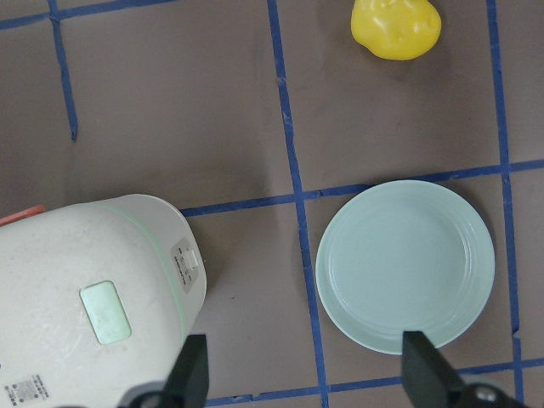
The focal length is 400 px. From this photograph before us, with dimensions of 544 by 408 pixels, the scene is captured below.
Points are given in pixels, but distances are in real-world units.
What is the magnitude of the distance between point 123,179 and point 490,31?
447mm

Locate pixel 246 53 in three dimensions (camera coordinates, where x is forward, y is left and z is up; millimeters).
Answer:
(444, 30, 169)

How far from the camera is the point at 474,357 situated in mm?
480

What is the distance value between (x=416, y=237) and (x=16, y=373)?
40.2 centimetres

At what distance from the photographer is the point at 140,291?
292 mm

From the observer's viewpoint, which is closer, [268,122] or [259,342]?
[268,122]

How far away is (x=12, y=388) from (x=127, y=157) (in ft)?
0.840

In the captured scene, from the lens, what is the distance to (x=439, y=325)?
1.520 feet

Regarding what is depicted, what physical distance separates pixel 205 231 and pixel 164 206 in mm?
70

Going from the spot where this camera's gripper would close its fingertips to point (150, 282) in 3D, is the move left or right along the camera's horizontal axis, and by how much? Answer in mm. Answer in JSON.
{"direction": "left", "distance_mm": 104}

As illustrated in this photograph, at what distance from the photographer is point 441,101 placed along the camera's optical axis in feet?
1.462

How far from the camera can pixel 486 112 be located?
0.446 meters

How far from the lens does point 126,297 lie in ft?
0.947

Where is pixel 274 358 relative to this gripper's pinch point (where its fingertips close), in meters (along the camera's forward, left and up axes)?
(0.326, 0.011, -0.132)

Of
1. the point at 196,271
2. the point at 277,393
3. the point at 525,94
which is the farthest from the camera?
the point at 277,393

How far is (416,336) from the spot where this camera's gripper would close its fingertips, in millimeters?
44

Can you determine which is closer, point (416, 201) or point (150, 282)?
point (150, 282)

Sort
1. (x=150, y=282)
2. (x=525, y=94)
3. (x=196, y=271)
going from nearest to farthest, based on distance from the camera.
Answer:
(x=150, y=282)
(x=196, y=271)
(x=525, y=94)

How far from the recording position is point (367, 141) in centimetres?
45.3

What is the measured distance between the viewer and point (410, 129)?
1.477ft

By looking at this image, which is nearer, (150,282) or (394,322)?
(150,282)

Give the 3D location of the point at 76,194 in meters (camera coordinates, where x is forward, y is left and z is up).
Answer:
(0.466, 0.233, 0.012)

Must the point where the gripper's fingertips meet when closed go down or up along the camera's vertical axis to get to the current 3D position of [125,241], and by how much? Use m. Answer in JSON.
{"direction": "up", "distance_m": 0.030}

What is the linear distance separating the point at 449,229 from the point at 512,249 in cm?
8.4

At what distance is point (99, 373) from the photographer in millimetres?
293

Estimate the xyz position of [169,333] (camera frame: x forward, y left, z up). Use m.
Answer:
(0.303, 0.080, -0.099)

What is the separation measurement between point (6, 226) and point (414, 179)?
40.0cm
